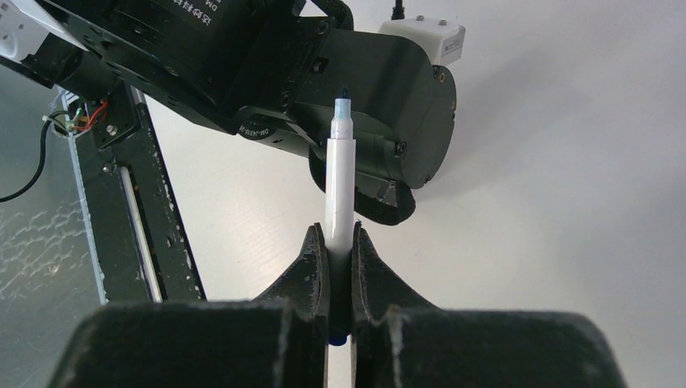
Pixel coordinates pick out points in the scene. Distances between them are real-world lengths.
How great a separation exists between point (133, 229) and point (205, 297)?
139mm

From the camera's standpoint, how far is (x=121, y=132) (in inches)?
18.83

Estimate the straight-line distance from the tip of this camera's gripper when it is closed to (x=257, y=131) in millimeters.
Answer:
79

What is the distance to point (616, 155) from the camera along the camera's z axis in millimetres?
326

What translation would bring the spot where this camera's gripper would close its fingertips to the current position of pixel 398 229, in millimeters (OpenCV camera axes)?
(55, 19, 208)

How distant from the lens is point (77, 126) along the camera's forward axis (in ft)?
1.62

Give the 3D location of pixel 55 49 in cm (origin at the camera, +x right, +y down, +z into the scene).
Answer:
(-34.4, -17.1, 40.8)

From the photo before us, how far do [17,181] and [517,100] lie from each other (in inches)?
27.11

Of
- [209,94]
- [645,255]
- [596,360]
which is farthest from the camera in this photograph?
[645,255]

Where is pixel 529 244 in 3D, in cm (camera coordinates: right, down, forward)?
(17.2, 4.7, 32.5)

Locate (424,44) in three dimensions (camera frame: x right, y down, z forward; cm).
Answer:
(5.4, -10.4, 24.1)

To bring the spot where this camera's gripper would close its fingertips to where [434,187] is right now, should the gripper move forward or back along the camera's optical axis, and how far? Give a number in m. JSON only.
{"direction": "forward", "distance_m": 0.211}

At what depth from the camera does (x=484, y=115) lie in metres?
0.37

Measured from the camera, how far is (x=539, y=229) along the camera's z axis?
12.82 inches

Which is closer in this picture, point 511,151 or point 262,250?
point 511,151

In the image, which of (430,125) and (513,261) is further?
(513,261)

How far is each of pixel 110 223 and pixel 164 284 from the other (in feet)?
0.40

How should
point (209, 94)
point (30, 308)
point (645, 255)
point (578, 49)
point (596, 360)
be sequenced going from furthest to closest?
point (30, 308)
point (578, 49)
point (645, 255)
point (209, 94)
point (596, 360)

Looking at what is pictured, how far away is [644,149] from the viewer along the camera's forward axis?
0.32m

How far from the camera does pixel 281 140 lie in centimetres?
19.4

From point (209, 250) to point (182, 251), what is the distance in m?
0.04

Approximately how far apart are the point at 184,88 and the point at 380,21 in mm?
355

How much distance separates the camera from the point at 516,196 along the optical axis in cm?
33.8

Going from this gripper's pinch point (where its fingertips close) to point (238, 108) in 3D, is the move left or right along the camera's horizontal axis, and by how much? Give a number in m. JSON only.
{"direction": "left", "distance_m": 0.048}

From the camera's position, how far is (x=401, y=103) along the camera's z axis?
13.2cm

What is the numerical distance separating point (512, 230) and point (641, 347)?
133mm

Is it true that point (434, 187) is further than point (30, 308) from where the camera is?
No
